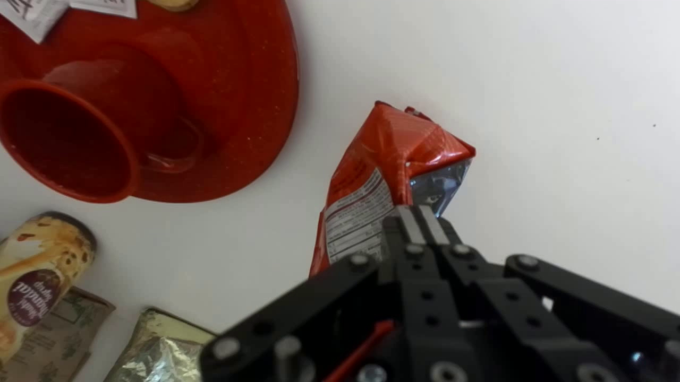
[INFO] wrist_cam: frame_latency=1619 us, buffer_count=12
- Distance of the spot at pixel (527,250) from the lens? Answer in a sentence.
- I'd say 0.346 meters.
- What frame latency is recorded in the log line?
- 1619 us
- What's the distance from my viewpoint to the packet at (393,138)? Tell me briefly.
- Depth: 0.191 meters.
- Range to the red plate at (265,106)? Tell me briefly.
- Looks like 0.286 meters.
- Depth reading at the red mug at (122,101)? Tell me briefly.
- Somewhere near 0.245 meters.
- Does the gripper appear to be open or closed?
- Closed, or nearly so.
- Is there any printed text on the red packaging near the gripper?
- Yes, a panel of small printed text is visible on it.
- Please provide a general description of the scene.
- A black gripper is positioned over a crumpled red packet on a white surface. To the upper left, a red mug lies on its side on a red plate, with some small white sachets nearby. A container with a dark top and other packaging, including a shiny foil item, are at the lower left.
